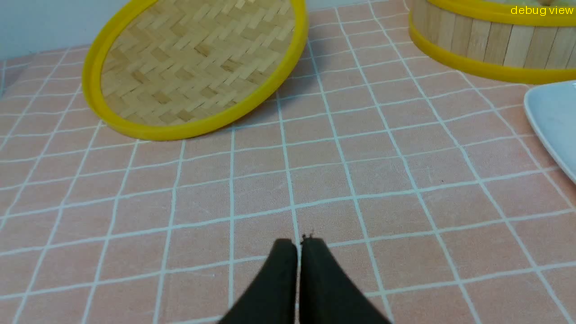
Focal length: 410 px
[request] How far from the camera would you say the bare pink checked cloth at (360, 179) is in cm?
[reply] 32.4 cm
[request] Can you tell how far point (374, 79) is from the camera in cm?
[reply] 43.3 cm
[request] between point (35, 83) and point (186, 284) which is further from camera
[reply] point (35, 83)
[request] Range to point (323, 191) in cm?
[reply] 31.9 cm
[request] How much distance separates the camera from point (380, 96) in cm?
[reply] 40.9 cm
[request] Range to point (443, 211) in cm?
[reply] 29.2 cm
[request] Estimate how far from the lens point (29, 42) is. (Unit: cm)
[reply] 57.0 cm
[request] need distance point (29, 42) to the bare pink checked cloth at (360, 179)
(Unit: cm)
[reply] 52.1 cm
